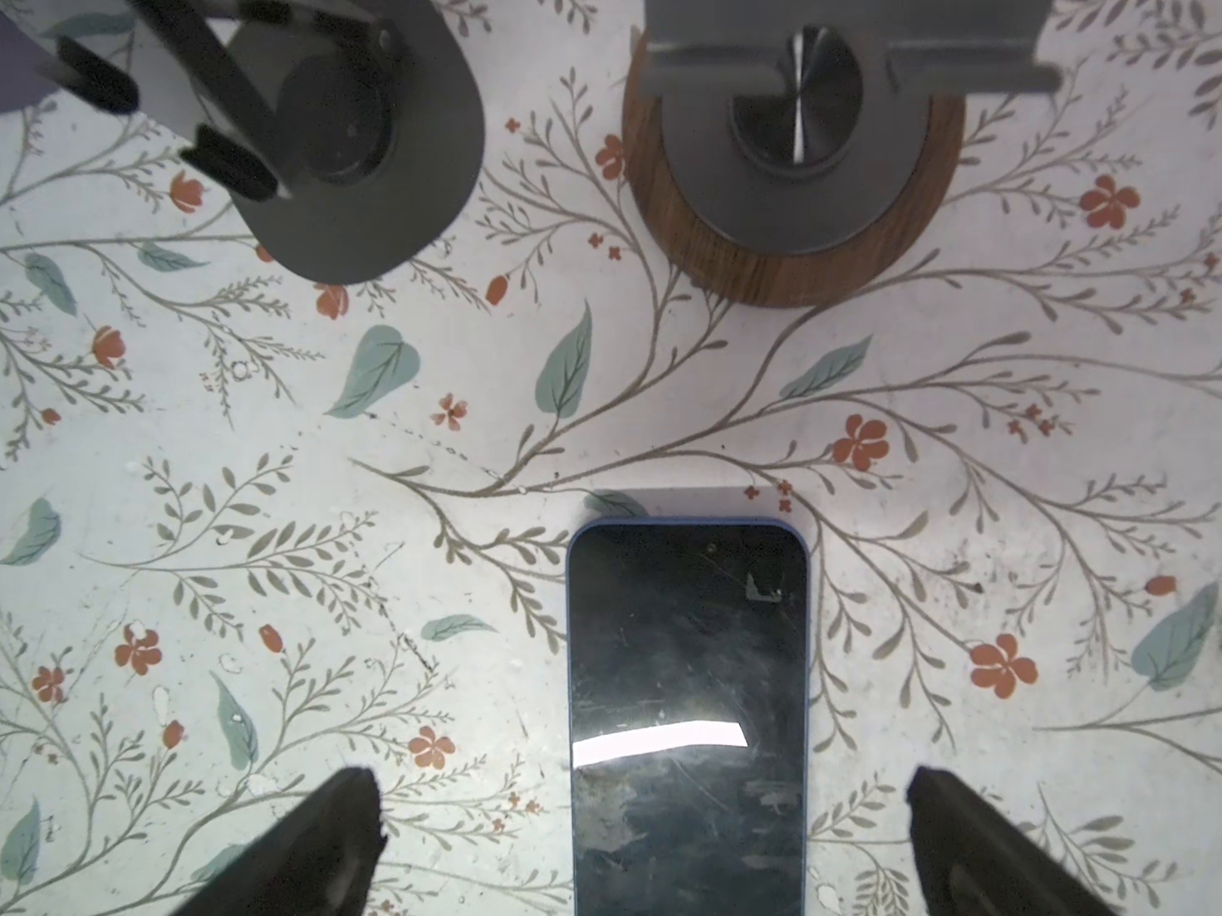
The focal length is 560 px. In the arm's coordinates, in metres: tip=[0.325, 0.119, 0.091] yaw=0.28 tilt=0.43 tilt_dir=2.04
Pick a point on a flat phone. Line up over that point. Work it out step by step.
Flat phone: pixel (688, 751)
Going straight down, the gripper lands at: (669, 660)
Error right in the picture ~ 0.005 m
Error up in the picture ~ -0.026 m
Picture right, in the arm's axes = (cos(yaw), sin(yaw)) = (cos(0.28), sin(0.28)) = (0.961, 0.276)
Picture up, in the arm's axes = (-sin(yaw), cos(yaw)) = (-0.276, 0.961)
Move = error right * picture right + error up * picture up = 0.005 * (0.961, 0.276) + (-0.026) * (-0.276, 0.961) = (0.012, -0.024) m
Target = tip + move = (0.325, 0.119) + (0.012, -0.024) = (0.337, 0.095) m
Length of the move = sqrt(0.012**2 + (-0.024)**2) = 0.027 m
Lined up before moving (within 0.02 m)? 0.027 >= 0.02, so no
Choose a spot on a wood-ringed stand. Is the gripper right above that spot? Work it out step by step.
Wood-ringed stand: pixel (790, 154)
Going straight down, the gripper lands at: (669, 660)
Error right in the picture ~ 0.032 m
Error up in the picture ~ 0.133 m
Picture right, in the arm's axes = (cos(yaw), sin(yaw)) = (cos(0.28), sin(0.28)) = (0.961, 0.276)
Picture up, in the arm's axes = (-sin(yaw), cos(yaw)) = (-0.276, 0.961)
Move = error right * picture right + error up * picture up = 0.032 * (0.961, 0.276) + 0.133 * (-0.276, 0.961) = (-0.006, 0.137) m
Target = tip + move = (0.325, 0.119) + (-0.006, 0.137) = (0.319, 0.256) m
Length of the move = sqrt((-0.006)**2 + 0.137**2) = 0.137 m
Lined up (within 0.02 m)? 0.137 >= 0.02, so no
